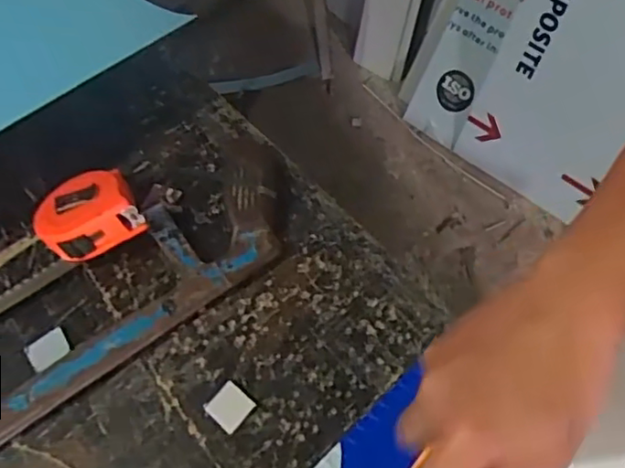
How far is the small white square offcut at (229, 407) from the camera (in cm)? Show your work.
Opposite edges: (245, 393), (216, 423)
Physical span ~ 2.9 cm
Span in pixels = sqrt((245 - 216)**2 + (423 - 393)**2) = 42 px
Focal length ~ 610 px
Distance from the camera = focal length * physical span / span in pixels = 610 * 2.9 / 42 = 42.1 cm
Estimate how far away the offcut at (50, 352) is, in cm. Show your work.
Opposite edges: (29, 363), (66, 338)
Physical span ~ 3.3 cm
Span in pixels = sqrt((66 - 29)**2 + (363 - 338)**2) = 45 px
Distance from the camera = focal length * physical span / span in pixels = 610 * 3.3 / 45 = 44.7 cm
